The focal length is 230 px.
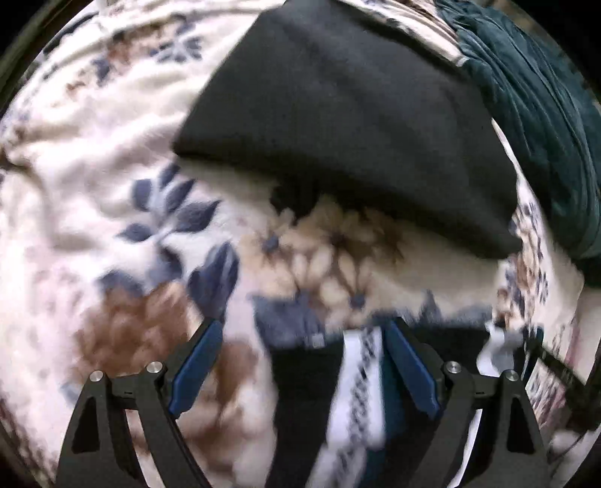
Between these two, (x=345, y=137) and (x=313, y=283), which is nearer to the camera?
(x=345, y=137)

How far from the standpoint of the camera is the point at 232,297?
0.398 feet

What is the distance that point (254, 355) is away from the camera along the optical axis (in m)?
0.119

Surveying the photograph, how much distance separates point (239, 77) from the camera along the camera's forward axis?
0.106 meters

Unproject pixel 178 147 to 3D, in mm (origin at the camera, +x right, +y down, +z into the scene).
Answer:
(-76, -66, 115)

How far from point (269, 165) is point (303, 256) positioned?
5.4 centimetres

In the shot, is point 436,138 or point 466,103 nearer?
point 436,138

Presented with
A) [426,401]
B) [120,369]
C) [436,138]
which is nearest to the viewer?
[426,401]

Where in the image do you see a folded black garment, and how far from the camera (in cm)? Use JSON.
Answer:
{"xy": [346, 112], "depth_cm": 11.0}

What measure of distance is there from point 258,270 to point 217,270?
23 millimetres

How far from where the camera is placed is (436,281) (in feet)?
0.508

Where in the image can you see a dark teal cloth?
[544,112]

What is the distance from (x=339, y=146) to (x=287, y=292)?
0.275ft

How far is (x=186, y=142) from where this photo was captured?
0.367 ft

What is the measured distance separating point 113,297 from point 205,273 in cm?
6.4

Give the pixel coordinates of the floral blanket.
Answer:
[94, 169]

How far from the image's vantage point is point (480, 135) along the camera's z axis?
14.9cm

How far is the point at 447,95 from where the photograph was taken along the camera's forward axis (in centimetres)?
14.4

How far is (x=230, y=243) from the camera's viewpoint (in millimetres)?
125

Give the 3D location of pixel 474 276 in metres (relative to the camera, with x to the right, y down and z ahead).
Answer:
(0.156, 0.019, 0.167)
